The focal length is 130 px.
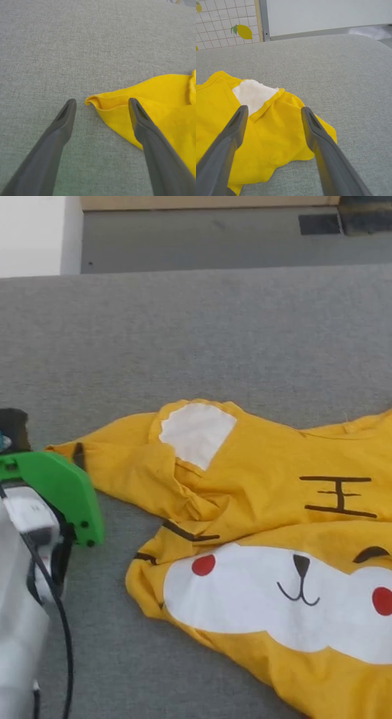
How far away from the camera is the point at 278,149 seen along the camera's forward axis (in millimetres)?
147

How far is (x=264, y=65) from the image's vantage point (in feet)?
0.842

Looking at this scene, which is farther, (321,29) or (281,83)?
(321,29)

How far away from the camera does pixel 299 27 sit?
100.6 centimetres

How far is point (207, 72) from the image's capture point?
234mm

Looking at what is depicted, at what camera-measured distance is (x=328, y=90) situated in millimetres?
216

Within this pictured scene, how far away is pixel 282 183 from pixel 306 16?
1.062m

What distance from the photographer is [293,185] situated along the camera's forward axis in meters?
0.131

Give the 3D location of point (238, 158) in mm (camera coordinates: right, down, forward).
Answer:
(-56, 62, 130)

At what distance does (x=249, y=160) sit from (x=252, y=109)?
0.063 meters

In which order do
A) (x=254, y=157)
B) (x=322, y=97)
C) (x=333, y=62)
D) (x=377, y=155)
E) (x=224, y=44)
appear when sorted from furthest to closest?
(x=224, y=44) > (x=333, y=62) > (x=322, y=97) > (x=377, y=155) > (x=254, y=157)

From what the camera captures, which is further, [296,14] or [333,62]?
[296,14]

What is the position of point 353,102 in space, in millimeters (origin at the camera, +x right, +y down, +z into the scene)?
(83, 6, 208)

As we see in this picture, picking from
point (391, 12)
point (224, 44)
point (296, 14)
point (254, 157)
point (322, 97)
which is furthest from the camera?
point (391, 12)

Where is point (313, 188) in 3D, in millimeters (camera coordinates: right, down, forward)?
(18, 86, 131)

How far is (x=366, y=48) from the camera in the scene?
1.069 feet

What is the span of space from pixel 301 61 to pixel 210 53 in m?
0.220

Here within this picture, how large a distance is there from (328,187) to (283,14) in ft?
3.433

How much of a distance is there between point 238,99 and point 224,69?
10.5 cm

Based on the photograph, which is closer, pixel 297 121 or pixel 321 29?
pixel 297 121

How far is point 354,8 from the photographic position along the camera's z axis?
39.85 inches

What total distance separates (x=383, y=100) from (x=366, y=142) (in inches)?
3.16

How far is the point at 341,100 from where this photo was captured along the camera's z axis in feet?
0.679
